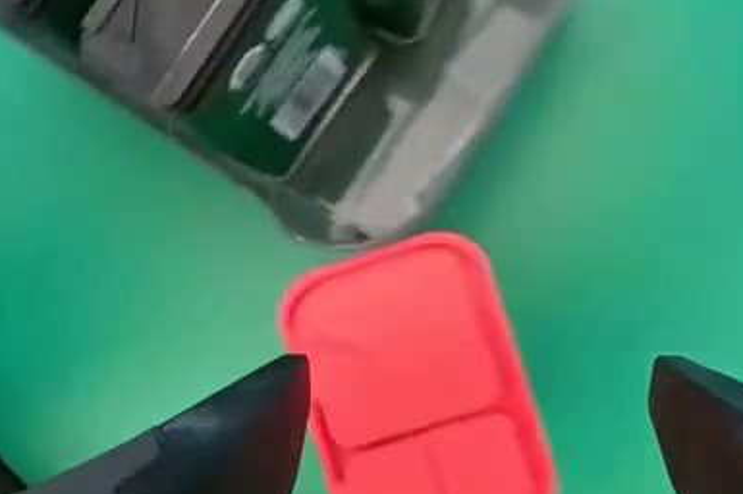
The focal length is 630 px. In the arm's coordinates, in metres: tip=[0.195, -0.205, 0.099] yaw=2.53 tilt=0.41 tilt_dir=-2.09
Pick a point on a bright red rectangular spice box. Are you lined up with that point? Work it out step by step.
Bright red rectangular spice box: at (417, 398)
Where the gripper would land: (454, 367)
Error right in the image ≈ -0.008 m
Error up in the image ≈ -0.007 m
Image right, in the arm's axes = (cos(yaw), sin(yaw)) = (cos(2.53), sin(2.53)) = (-0.819, 0.574)
Image up, in the arm's axes = (-sin(yaw), cos(yaw)) = (-0.574, -0.819)
Move = error right * image right + error up * image up = -0.008 * (-0.819, 0.574) + (-0.007) * (-0.574, -0.819) = (0.011, 0.001) m
Goal = tip + move = (0.195, -0.205) + (0.011, 0.001) = (0.206, -0.204) m
Length of the move = sqrt(0.011^2 + 0.001^2) = 0.011 m
Lined up (within 0.02 m)? 0.011 < 0.02, so yes
